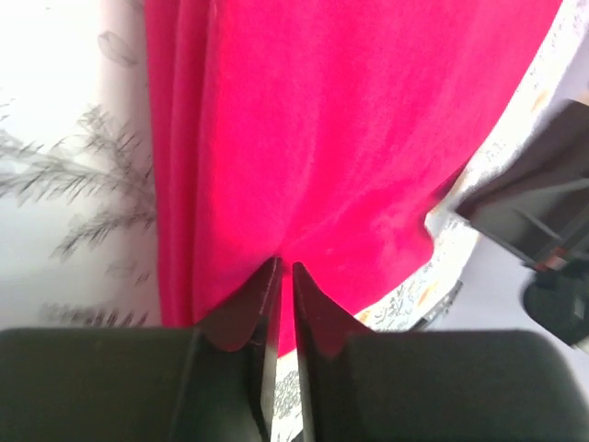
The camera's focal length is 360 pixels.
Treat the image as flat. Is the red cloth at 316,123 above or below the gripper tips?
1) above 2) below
1)

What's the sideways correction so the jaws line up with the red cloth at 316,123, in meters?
0.011 m to the right.

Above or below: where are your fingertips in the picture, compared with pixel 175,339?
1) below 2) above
2)

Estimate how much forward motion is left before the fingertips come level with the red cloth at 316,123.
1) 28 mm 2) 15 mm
1)

